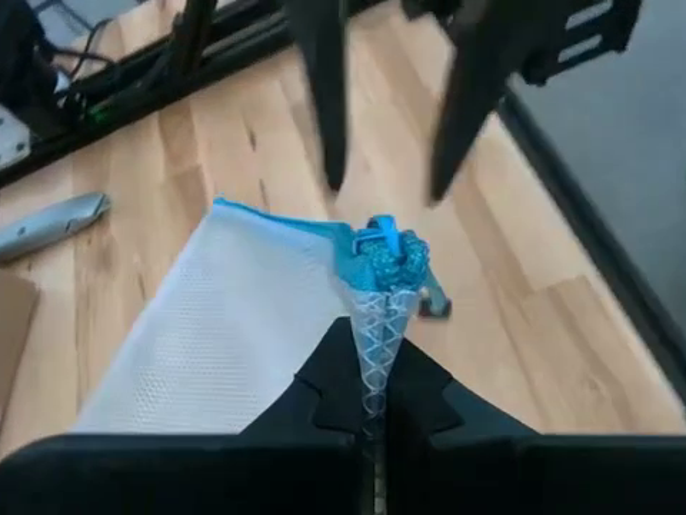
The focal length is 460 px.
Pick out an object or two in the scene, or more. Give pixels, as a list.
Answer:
- clear plastic pouch (216,336)

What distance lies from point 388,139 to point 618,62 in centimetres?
108.7

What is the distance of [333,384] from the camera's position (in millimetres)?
71

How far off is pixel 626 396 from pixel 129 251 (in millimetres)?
363

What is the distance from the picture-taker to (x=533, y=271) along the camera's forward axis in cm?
28.7

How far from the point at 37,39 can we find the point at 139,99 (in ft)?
0.31

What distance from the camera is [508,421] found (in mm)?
62

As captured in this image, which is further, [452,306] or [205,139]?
[205,139]

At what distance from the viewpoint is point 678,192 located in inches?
38.46

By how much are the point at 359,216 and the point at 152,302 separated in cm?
17.2

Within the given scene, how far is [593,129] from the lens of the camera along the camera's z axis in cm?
108.9

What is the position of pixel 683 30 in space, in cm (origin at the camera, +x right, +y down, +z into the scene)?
(81.3, -54.1, 114.2)

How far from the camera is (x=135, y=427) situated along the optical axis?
30.7cm

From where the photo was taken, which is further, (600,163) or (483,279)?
(600,163)

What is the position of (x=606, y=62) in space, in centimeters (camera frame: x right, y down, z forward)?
(64.5, -47.8, 116.3)

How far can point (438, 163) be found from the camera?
5.34 inches

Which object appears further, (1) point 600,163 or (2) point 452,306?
(1) point 600,163

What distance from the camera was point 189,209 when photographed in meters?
0.38
